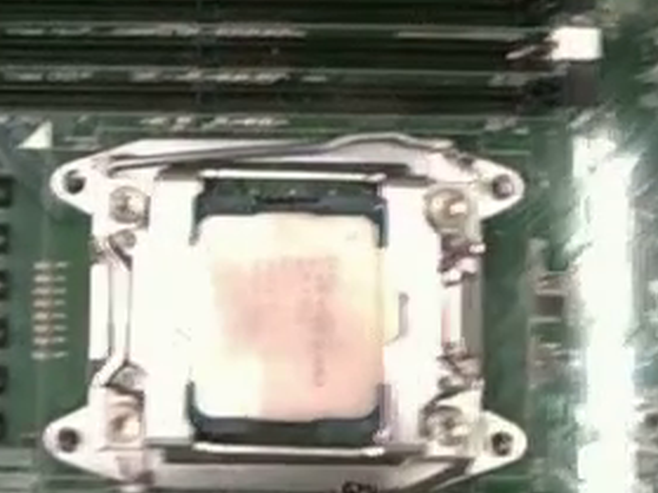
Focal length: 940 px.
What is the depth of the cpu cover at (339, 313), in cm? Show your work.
Real size ≈ 8.3 cm
Opposite edges: (93, 313), (477, 313)
Size in the image = 477 - 93 = 384 px
Depth = focal length * real size / size in the image = 940 * 8.3 / 384 = 20.3 cm
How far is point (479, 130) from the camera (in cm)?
20.9
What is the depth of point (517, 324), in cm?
20.6
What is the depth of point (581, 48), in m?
0.193
